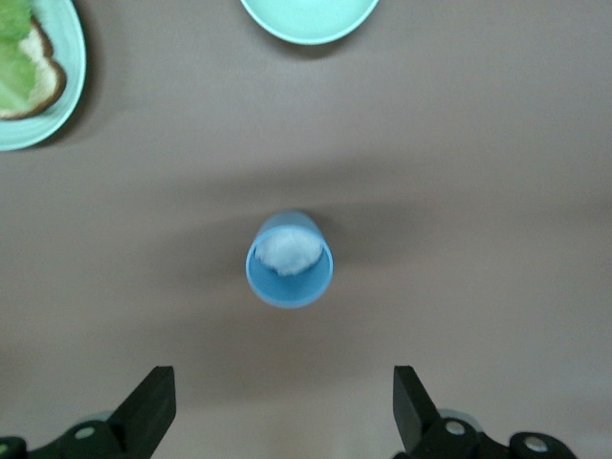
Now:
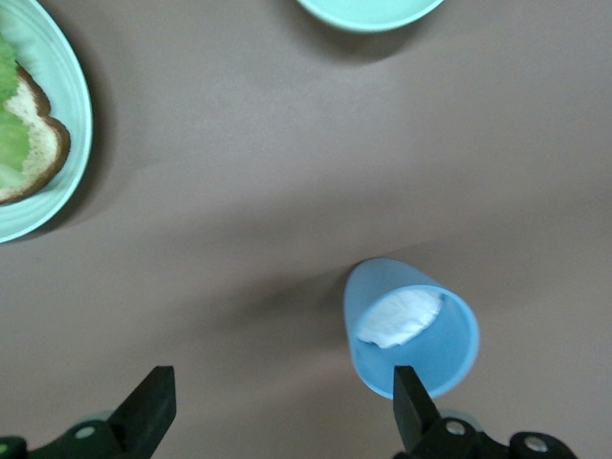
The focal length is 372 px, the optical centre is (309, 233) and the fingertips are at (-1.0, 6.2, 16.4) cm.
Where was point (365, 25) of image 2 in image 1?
[298, 39]
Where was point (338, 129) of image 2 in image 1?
[276, 107]
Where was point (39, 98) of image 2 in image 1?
[45, 42]
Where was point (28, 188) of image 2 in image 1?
[29, 112]
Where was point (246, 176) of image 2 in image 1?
[201, 131]
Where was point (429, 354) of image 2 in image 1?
[306, 282]
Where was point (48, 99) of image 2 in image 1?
[52, 45]
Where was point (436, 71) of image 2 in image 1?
[356, 75]
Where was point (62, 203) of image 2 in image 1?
[55, 128]
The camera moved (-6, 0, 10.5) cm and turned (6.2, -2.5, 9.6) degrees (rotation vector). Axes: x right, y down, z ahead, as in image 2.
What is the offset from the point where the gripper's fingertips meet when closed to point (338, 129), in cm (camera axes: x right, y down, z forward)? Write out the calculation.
In image 1: (276, 107)
Lens distortion: small
Without the rotation = (276, 107) rotated by (-6.2, 2.5, -9.6) degrees = (276, 156)
Parallax in x = 276 - 338 = -62 px
Pixels from centre = 276 - 309 = -33 px
Depth = (focal length * move right - pixels from centre * move ahead) / parallax = (372 * (-6) - (-33) * 10.5) / (-62) = (-2232 - (-346.5)) / (-62) = -1885.5 / (-62) = 30.4 cm
Right of the camera = (x - centre x) * depth / focal length = (338 - 309) * 30.4 / 372 = 2.4 cm
Down from the camera = (y - centre y) * depth / focal length = (129 - 233) * 30.4 / 372 = -8.5 cm
From the fingertips = (right, down, depth) - fingertips = (2.4, -8.5, 30.4) - (-1.0, 6.2, 16.4) = (3.4, -14.7, 14.0) cm
Would the fingertips close on that exact spot? no
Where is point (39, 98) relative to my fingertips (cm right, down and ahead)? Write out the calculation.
In image 1: (45, 42)
Lens distortion: small
Without the rotation = (45, 42) rotated by (-6.2, 2.5, -9.6) degrees = (56, 136)
Parallax in y = 136 - 98 = 38 px
Pixels from centre = 136 - 233 = -97 px
Depth = (focal length * move down - pixels from centre * move ahead) / parallax = (372 * 0 - (-97) * 10.5) / 38 = (0 - (-1018.5)) / 38 = 1018.5 / 38 = 26.8 cm
Right of the camera: about -19.7 cm
Down from the camera: about -9.9 cm
From the fingertips = (right, down, depth) - fingertips = (-19.7, -9.9, 26.8) - (-1.0, 6.2, 16.4) = (-18.7, -16.1, 10.4) cm
Would the fingertips close on that exact spot? no
